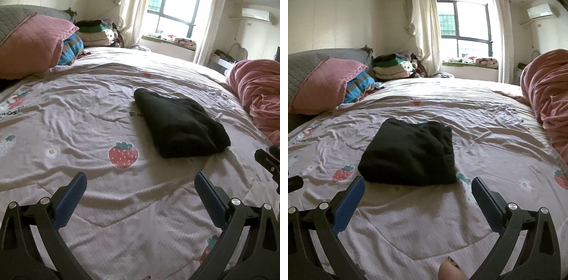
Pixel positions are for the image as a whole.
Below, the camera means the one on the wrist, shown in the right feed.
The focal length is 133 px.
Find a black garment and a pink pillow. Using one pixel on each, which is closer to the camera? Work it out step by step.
Black garment: pixel (411, 156), depth: about 25.9 cm
Pink pillow: pixel (325, 86), depth: about 62.0 cm
Compare the depths: 25.9 < 62.0
Answer: black garment
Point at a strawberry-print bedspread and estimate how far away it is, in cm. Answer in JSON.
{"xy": [495, 146], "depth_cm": 33.6}
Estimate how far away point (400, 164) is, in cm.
24.4
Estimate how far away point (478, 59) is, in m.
2.207
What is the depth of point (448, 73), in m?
2.452
